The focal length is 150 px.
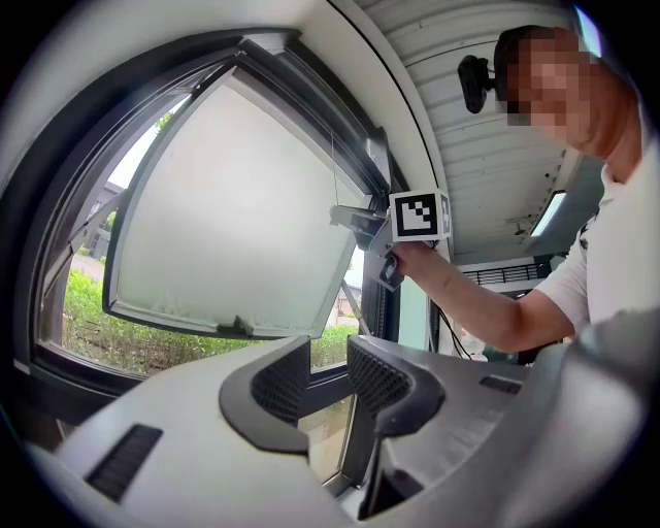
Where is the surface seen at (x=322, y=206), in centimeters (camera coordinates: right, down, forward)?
(-2.5, -23.2, 62.7)

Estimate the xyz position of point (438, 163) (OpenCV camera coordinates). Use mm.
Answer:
(1138, -1019, 1243)

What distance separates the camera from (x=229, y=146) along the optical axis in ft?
1.16

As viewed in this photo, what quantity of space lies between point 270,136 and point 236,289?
0.52 metres

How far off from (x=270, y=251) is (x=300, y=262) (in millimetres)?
135

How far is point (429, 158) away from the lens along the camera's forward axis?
119.4cm

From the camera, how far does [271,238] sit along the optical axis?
1.687 ft

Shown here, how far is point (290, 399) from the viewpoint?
0.08 m

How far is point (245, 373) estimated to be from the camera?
0.06 m

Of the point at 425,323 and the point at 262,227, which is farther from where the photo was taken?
the point at 425,323

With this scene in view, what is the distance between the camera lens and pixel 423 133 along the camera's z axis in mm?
1003

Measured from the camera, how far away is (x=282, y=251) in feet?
1.81

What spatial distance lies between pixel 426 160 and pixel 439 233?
5.184ft

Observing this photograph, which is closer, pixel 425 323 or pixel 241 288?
pixel 241 288

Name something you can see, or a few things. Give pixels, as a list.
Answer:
- ribbed white ceiling (486,156)

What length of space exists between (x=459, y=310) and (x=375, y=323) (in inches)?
15.81

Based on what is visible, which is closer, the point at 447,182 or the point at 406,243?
the point at 406,243

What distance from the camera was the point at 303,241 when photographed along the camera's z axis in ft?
1.98
